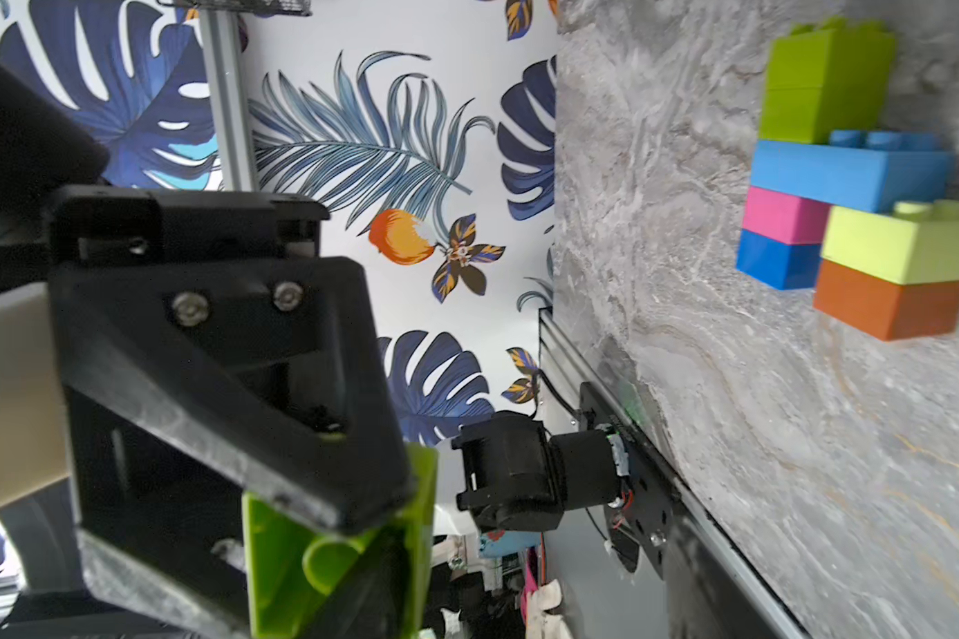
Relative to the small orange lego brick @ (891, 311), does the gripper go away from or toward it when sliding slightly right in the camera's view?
Toward.
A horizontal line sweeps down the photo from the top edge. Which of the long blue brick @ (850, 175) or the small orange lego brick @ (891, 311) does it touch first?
The long blue brick.
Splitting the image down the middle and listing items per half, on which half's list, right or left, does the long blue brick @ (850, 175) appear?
Right.
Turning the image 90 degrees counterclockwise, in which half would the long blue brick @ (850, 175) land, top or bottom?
Top.
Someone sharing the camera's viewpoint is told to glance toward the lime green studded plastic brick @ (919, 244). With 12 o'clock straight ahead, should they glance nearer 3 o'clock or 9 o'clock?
3 o'clock.
